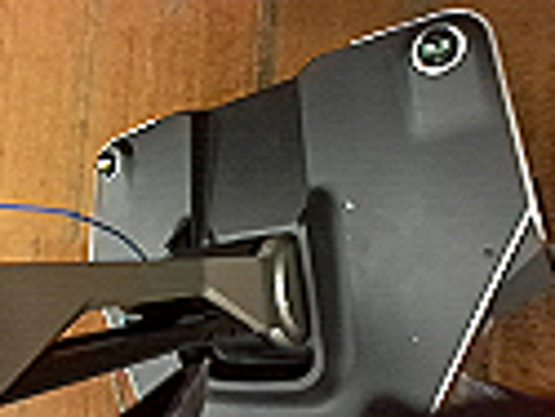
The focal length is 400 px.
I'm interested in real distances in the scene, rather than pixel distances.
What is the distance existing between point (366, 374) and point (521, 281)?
18.8 cm

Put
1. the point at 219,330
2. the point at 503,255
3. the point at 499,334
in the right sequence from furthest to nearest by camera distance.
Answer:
the point at 499,334 → the point at 503,255 → the point at 219,330

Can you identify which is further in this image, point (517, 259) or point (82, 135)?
point (82, 135)

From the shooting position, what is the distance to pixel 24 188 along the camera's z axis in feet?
4.209

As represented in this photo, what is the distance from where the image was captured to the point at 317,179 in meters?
0.493

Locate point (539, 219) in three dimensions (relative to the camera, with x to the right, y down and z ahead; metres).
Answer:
(0.246, 0.010, 0.381)

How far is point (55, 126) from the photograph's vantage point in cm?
123.0

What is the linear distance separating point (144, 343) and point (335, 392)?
23.8cm

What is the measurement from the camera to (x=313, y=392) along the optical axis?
17.39 inches

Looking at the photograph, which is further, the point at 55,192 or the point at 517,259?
the point at 55,192

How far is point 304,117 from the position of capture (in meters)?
0.520

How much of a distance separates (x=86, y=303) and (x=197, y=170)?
1.274 feet

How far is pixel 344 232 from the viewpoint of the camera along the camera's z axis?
0.465 m

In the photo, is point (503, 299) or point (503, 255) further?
point (503, 299)

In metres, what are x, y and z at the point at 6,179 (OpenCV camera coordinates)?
(-0.912, -0.097, 1.334)

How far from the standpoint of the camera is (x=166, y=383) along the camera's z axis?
0.392ft

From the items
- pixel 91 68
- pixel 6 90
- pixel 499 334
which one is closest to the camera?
pixel 499 334

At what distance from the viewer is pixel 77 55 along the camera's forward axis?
120.0 cm

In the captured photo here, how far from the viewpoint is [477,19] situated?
17.23 inches

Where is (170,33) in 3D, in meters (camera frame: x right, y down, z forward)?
(-0.273, -0.451, 1.024)

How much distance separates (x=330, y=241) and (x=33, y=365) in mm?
319

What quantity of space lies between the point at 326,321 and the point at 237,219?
206 mm

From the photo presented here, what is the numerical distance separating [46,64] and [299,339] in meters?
1.292
